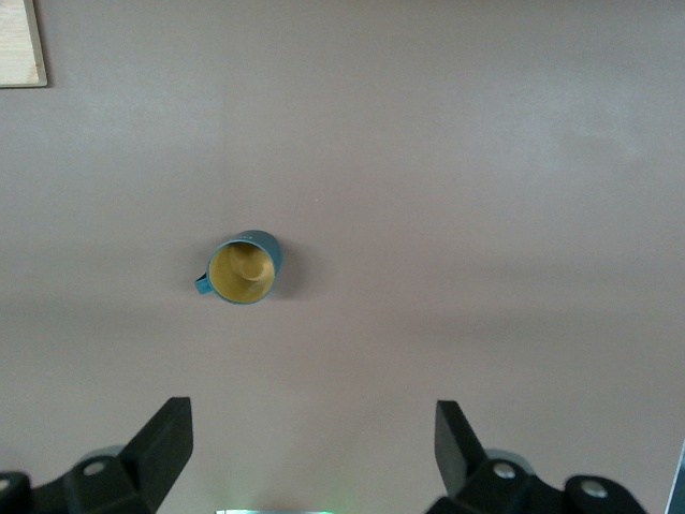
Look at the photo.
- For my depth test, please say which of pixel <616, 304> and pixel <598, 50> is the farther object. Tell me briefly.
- Pixel <616, 304> is the more distant one.
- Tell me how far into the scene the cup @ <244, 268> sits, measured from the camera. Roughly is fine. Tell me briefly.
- 0.60 m from the camera.
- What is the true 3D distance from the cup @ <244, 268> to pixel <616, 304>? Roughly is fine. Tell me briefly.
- ~0.56 m
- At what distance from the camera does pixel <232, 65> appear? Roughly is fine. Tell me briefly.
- Its depth is about 0.54 m.
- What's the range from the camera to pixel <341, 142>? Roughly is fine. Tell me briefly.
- It's roughly 0.56 m from the lens.
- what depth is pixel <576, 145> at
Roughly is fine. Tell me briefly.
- Roughly 0.57 m from the viewpoint.
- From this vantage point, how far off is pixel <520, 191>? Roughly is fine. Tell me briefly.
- Maybe 0.58 m.
